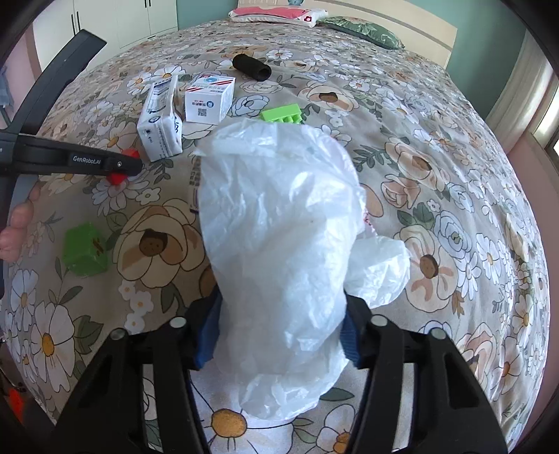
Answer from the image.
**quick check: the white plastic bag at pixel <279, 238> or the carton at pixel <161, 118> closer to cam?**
The white plastic bag

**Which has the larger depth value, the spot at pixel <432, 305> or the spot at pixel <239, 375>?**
The spot at pixel <432, 305>

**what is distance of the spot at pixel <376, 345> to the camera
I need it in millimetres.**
Around 64 millimetres

